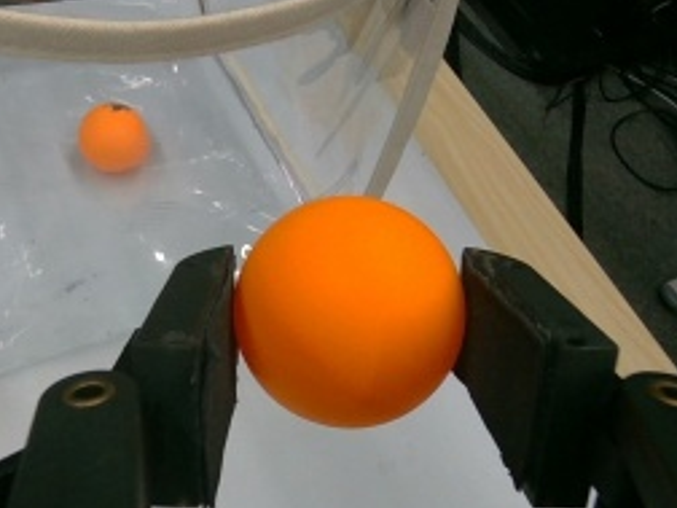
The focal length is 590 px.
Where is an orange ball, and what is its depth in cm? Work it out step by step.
Location: (114, 127)
Edges: (79, 138), (149, 138)
Size in the image = 149 - 79 = 70 px
Physical size: about 4.0 cm
Distance from the camera = focal length * physical size / size in the image = 590 * 4.0 / 70 = 33.7 cm
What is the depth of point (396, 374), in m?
0.083
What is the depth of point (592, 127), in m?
1.492
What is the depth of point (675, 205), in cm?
142.0
